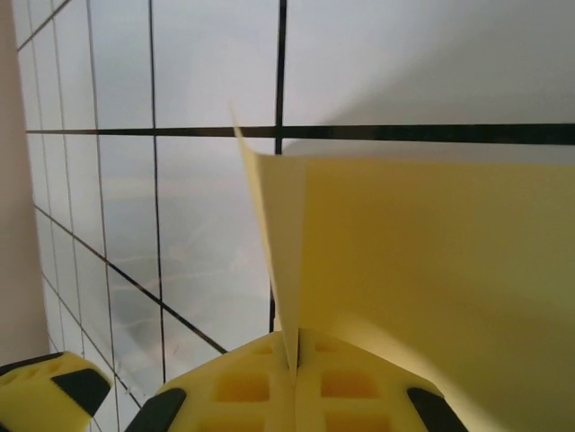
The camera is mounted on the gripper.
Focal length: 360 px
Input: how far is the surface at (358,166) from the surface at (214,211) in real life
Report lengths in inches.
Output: About 3.1 inches
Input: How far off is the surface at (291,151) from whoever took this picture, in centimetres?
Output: About 11.8 centimetres
